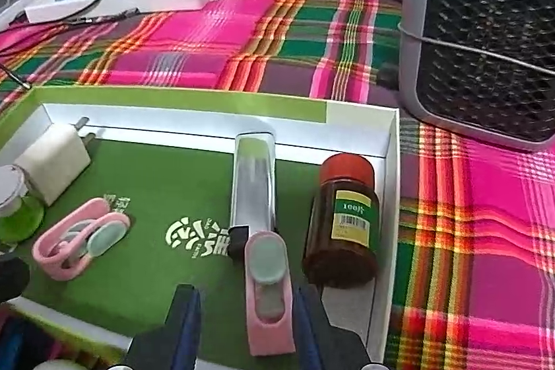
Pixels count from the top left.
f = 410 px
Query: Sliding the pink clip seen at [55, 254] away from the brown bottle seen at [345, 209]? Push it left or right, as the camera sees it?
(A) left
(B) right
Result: (A)
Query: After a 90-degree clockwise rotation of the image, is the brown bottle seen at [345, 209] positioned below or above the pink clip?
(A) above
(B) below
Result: (B)
